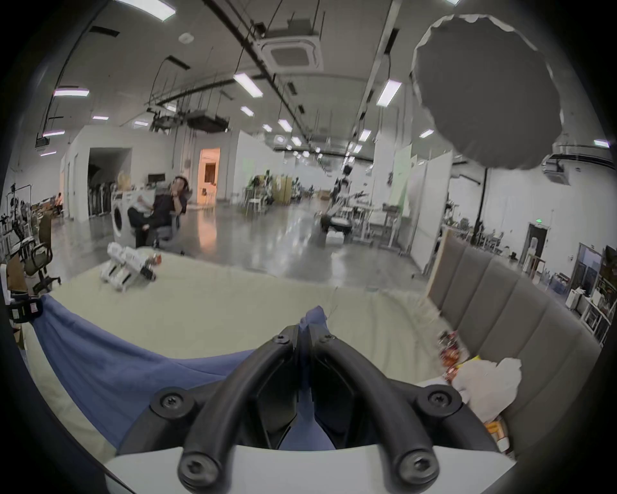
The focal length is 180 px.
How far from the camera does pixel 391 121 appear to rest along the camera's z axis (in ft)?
14.934

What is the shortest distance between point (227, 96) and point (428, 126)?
7.137 metres

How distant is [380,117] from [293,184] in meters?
3.936

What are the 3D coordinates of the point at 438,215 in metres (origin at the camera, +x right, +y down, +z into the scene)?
(1.776, -0.430, 2.069)

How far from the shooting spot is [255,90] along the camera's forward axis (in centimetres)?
342.2

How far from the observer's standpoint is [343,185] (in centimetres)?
369.5

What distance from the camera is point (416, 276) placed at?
228.7 cm

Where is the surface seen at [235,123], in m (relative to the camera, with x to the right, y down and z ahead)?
(-2.971, -5.011, 5.878)

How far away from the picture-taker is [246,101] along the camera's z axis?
16.511 ft

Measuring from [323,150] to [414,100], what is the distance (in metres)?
4.016

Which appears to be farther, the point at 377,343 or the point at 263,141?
the point at 263,141

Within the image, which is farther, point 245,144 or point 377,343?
point 245,144

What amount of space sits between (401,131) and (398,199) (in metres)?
3.189

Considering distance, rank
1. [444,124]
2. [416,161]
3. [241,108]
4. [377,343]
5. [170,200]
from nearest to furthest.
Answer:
[377,343]
[444,124]
[170,200]
[416,161]
[241,108]

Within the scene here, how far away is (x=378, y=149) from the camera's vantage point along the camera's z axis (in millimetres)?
4894

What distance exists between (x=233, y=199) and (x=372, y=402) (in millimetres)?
7020

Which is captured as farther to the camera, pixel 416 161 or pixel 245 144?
pixel 245 144

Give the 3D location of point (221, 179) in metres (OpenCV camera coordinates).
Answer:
(-3.314, -2.586, 6.171)

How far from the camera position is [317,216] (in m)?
5.694

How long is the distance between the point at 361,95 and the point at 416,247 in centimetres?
520.3

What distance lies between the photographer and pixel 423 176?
8.894ft

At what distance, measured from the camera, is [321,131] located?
675.3cm

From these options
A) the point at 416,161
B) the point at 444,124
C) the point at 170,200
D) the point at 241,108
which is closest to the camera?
the point at 444,124
